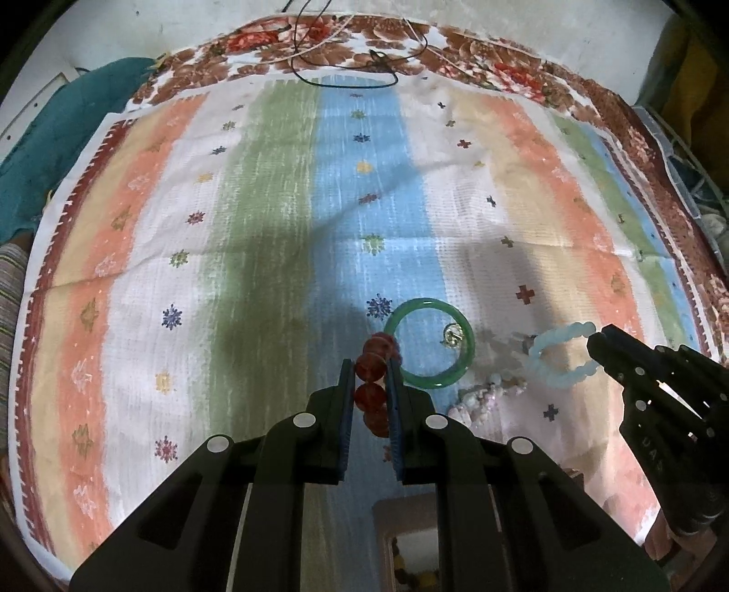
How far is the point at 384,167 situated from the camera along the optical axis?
29.2cm

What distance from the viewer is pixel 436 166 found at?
299 millimetres

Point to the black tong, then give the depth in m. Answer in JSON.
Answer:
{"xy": [597, 346], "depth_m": 0.131}

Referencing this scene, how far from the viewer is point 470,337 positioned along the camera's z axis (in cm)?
22.1

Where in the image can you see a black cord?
[346,68]

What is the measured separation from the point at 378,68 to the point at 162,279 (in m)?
0.54

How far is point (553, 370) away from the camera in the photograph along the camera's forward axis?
213 millimetres

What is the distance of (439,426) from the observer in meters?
0.07

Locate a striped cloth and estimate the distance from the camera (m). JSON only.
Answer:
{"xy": [283, 219], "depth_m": 0.254}

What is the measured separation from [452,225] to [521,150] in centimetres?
24.2

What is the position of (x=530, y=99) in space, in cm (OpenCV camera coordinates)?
(38.1, -47.5, 45.2)

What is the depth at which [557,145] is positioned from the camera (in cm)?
38.6

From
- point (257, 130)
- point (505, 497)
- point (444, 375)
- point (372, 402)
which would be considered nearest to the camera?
point (505, 497)

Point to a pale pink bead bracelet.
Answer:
(483,396)

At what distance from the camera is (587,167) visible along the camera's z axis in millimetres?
377

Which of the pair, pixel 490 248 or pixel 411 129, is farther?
pixel 411 129

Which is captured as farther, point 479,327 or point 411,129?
point 411,129

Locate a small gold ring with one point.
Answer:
[452, 336]

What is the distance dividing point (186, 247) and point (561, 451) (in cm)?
40.5

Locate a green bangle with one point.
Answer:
(428, 342)

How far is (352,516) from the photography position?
0.16 meters

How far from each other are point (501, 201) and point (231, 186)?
0.31 m

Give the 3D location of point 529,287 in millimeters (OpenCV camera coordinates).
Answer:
(158, -13, 244)
